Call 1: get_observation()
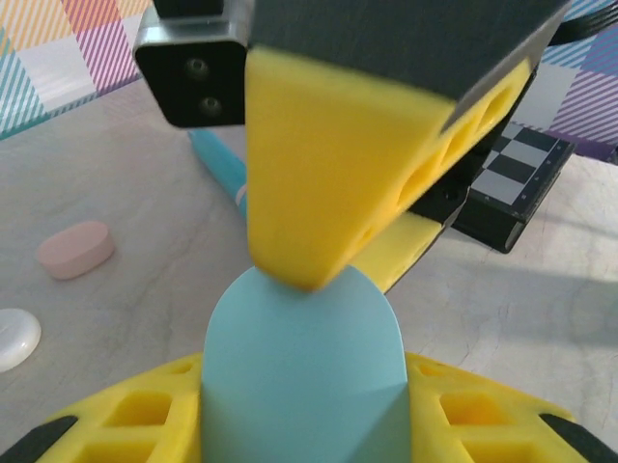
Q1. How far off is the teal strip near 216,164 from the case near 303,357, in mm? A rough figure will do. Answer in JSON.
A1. {"value_mm": 371}

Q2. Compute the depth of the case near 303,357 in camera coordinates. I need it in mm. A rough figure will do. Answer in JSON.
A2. {"value_mm": 65}

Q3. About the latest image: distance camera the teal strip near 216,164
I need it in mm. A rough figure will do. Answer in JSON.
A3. {"value_mm": 410}

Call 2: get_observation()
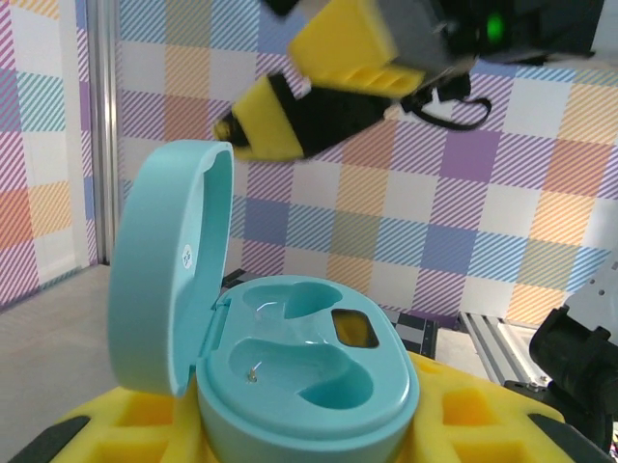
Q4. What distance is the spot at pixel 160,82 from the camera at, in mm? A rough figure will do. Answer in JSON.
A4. {"value_mm": 717}

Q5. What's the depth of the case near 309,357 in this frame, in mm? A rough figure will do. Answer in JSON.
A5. {"value_mm": 69}

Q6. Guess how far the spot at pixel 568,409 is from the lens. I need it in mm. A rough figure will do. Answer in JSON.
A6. {"value_mm": 390}

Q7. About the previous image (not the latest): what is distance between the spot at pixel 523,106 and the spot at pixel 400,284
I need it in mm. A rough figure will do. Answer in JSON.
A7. {"value_mm": 409}

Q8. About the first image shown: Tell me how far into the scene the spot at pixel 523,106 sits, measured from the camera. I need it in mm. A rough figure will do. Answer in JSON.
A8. {"value_mm": 559}

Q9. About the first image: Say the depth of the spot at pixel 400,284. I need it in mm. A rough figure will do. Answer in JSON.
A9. {"value_mm": 329}

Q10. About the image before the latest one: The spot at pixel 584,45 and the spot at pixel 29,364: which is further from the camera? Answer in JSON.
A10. {"value": "spot at pixel 584,45"}

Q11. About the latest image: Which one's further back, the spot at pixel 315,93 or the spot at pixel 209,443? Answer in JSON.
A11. {"value": "spot at pixel 315,93"}

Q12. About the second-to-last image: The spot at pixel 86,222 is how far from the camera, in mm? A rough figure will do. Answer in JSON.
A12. {"value_mm": 343}

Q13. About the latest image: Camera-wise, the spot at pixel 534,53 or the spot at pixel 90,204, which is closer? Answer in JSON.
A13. {"value": "spot at pixel 534,53"}

